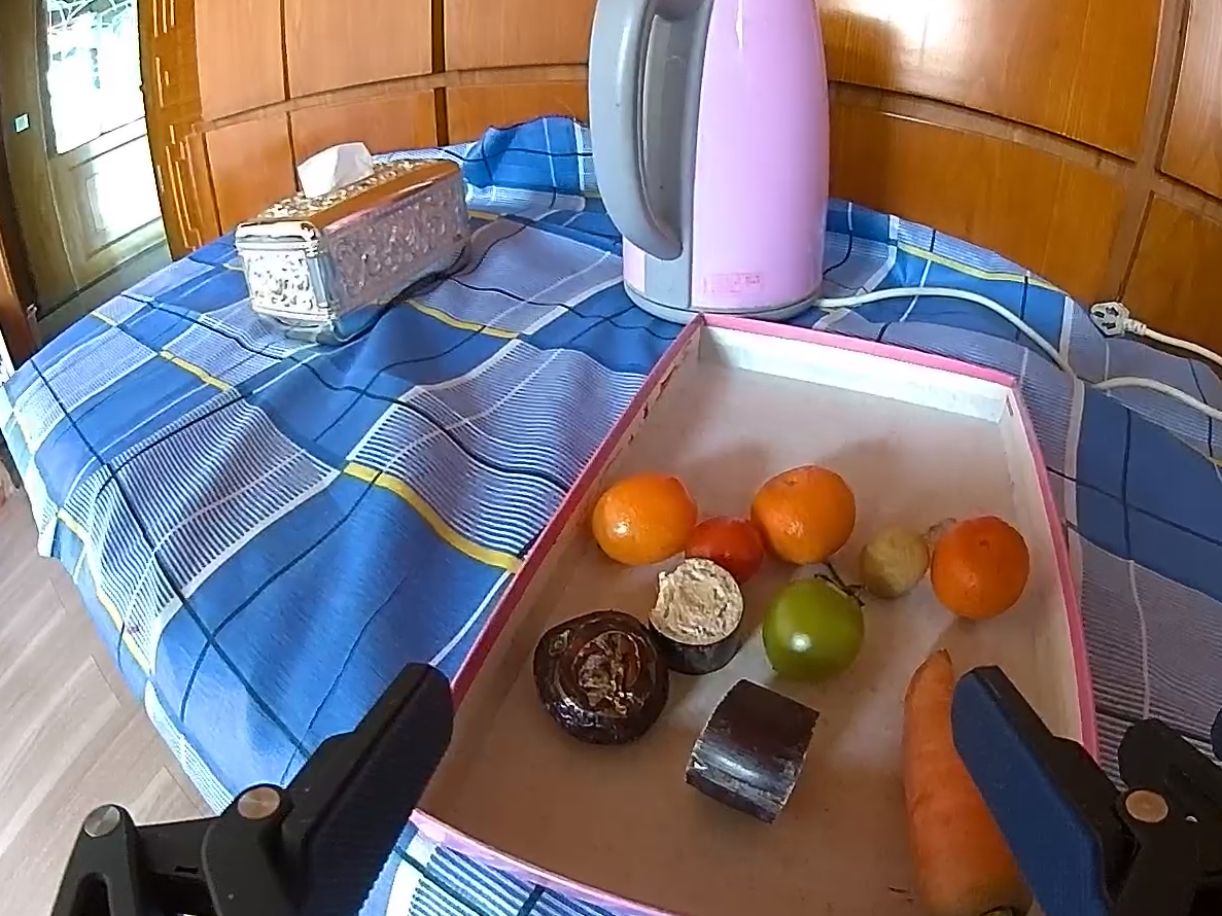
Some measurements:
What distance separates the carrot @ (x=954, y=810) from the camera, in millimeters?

~137 mm

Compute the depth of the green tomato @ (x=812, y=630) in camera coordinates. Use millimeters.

~192 mm

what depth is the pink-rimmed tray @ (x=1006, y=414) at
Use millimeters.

~320 mm

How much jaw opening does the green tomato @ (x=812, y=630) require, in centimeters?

~3.4 cm

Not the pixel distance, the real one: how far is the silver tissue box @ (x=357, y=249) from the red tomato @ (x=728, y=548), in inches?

~14.0 in

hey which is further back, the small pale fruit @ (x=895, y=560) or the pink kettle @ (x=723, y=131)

The pink kettle

